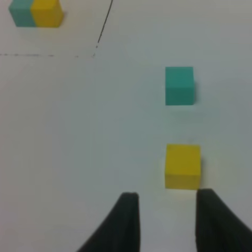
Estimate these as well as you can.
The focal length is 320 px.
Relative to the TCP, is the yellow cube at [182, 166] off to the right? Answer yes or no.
yes
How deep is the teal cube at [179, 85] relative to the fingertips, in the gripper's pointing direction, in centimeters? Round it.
30 cm
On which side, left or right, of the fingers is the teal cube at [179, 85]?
right
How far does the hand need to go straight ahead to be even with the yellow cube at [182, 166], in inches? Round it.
8 in
